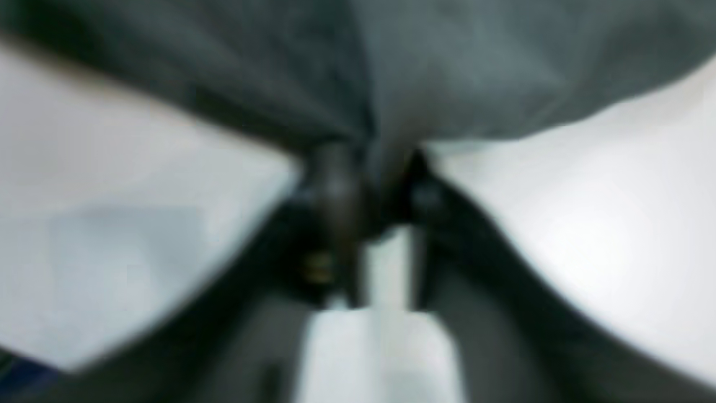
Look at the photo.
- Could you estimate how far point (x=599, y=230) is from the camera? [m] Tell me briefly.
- About 0.120 m from the camera.
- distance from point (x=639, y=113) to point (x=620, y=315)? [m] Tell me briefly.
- About 0.067 m, straight-line.
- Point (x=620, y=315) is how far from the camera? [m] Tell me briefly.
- 0.128 m from the camera.
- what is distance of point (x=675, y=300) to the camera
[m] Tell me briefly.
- Roughly 0.125 m.
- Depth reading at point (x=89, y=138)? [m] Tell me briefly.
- Roughly 0.122 m.
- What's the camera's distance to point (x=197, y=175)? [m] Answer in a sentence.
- I'd estimate 0.123 m.
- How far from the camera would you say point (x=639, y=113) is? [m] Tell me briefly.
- 0.110 m or so.
